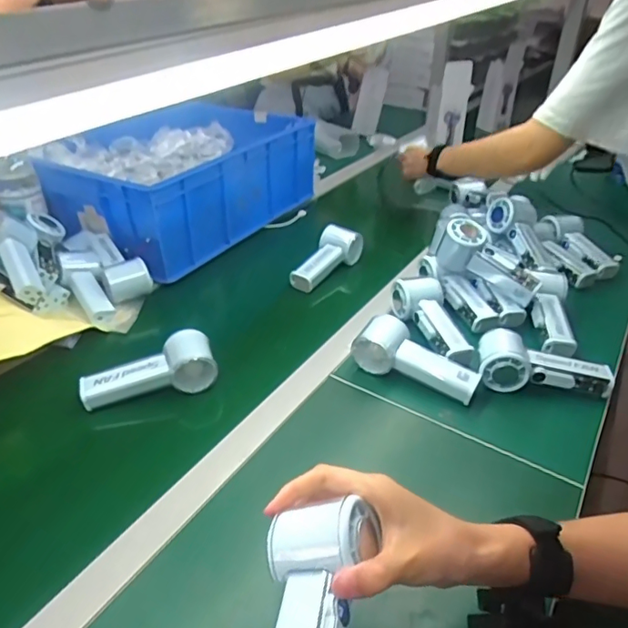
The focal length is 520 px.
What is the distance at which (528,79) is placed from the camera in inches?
47.69

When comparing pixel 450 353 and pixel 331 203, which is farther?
pixel 331 203

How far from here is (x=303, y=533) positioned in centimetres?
33.2

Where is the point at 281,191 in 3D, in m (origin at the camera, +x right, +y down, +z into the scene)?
(-0.065, -0.245, 1.042)

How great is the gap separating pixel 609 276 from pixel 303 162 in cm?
61.5

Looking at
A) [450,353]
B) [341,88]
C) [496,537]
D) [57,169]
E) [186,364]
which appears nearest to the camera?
[496,537]

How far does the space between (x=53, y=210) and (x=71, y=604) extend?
2.176ft

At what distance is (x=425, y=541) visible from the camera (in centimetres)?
32.2

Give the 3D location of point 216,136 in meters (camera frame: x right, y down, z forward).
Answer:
(-0.227, -0.410, 1.207)

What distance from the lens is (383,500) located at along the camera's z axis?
336 millimetres

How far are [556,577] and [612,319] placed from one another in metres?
0.666

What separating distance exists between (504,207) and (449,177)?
0.178 meters

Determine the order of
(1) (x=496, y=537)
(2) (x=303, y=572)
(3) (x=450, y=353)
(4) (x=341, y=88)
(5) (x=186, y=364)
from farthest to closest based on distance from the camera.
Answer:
(4) (x=341, y=88) > (3) (x=450, y=353) > (5) (x=186, y=364) > (1) (x=496, y=537) > (2) (x=303, y=572)

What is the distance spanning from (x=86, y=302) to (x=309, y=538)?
1.829 feet

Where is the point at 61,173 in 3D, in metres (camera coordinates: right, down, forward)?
(-0.401, -0.223, 0.828)

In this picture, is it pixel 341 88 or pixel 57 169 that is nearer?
pixel 57 169

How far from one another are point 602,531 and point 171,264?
0.680m

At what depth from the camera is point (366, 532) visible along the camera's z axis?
32.4 cm

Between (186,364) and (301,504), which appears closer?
(301,504)

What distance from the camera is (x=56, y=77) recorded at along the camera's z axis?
162.2 centimetres

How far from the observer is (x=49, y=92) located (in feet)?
5.219

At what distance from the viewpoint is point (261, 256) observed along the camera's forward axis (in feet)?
3.736

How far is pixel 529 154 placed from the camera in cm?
85.5
